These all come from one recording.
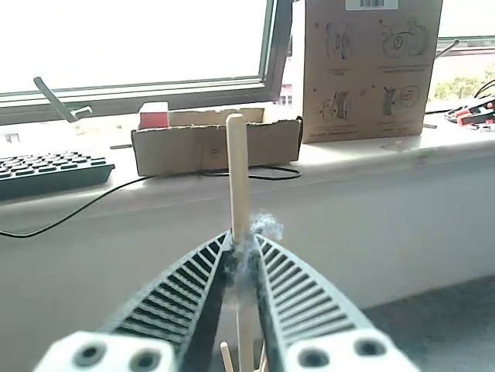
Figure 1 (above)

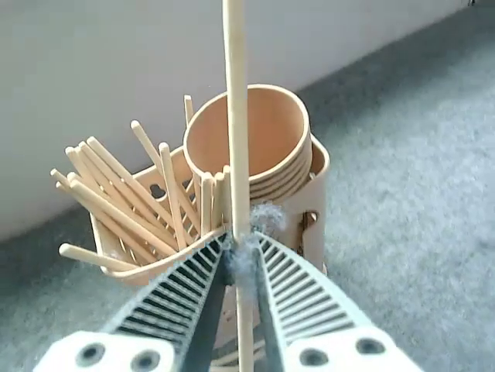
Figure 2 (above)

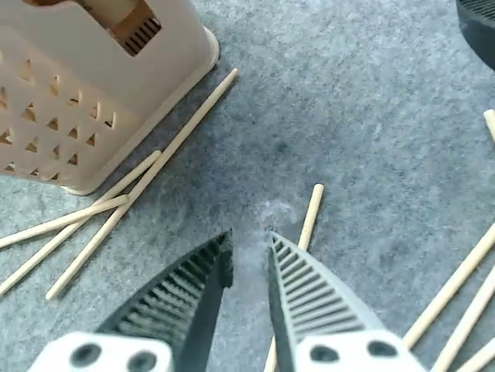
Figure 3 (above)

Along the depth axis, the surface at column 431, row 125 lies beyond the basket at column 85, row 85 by 28 mm.
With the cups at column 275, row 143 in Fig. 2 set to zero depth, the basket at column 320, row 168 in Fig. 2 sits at -35 mm.
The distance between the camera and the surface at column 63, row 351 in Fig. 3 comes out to 73 mm.
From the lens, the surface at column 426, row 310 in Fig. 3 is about 183 mm away.
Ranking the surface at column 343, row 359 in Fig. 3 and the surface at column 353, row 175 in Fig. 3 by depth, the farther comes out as the surface at column 353, row 175 in Fig. 3.
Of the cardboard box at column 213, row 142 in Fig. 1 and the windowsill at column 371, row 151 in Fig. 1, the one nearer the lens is the cardboard box.
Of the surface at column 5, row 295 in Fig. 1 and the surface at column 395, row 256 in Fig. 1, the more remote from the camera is the surface at column 395, row 256 in Fig. 1.
